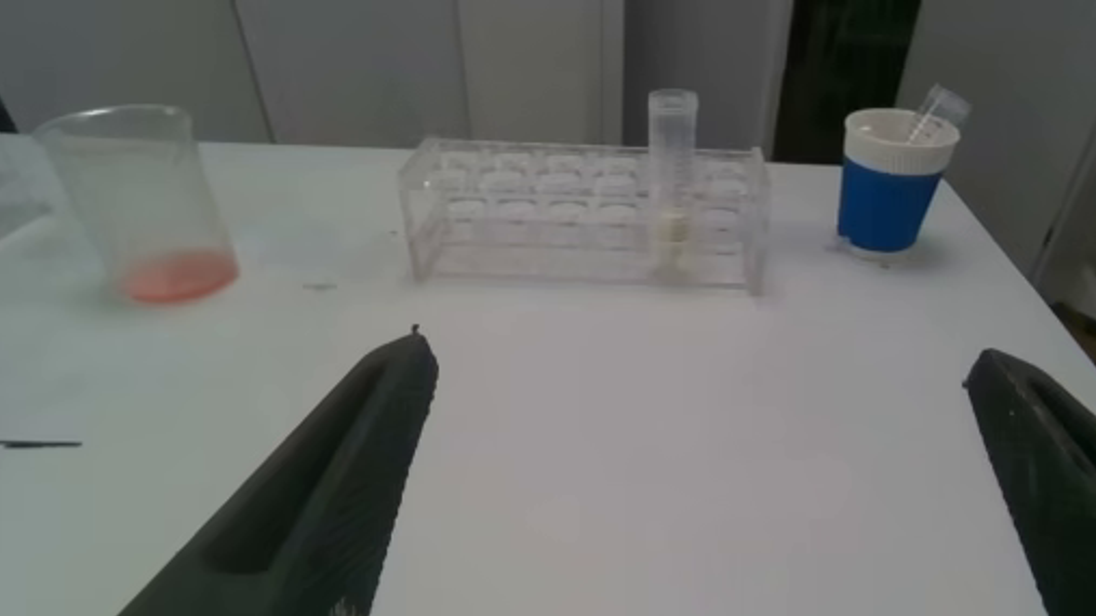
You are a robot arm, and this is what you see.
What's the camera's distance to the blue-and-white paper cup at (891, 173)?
47.6 cm
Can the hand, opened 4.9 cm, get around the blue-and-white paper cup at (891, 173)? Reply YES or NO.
NO
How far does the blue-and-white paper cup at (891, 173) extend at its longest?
10.1 cm
